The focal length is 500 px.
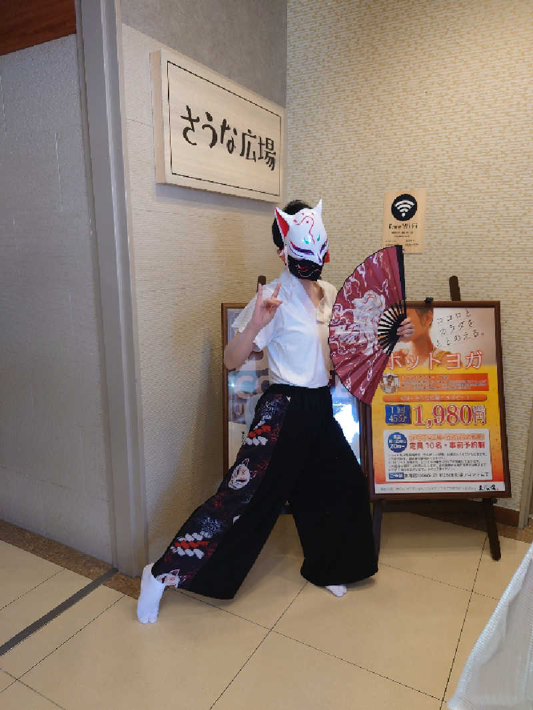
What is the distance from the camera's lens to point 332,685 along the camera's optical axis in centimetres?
154

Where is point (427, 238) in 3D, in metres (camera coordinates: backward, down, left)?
(-2.43, -0.56, -0.78)

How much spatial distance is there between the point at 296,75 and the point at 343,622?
2.53 metres

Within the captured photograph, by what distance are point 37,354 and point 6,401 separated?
1.14 ft

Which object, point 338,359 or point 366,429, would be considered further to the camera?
point 366,429

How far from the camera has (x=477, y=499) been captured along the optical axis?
2.55m

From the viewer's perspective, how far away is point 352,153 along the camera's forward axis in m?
2.52

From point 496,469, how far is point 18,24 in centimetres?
261

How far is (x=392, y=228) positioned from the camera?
2.49 meters

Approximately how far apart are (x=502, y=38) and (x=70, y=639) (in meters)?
2.88

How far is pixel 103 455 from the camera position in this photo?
2037 millimetres

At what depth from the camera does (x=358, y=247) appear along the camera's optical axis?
2.59 meters

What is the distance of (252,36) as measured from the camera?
2301 millimetres

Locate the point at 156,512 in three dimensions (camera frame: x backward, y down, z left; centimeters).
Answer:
(-207, 65, 45)

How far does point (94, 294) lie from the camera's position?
6.28 feet

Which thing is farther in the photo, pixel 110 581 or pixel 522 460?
pixel 522 460

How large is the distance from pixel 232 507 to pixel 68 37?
175 centimetres

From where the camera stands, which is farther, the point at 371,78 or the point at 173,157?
the point at 371,78

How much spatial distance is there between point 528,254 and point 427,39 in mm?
1071

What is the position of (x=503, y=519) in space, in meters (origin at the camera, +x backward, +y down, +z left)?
(-2.47, 0.81, -1.17)

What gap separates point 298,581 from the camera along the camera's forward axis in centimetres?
205
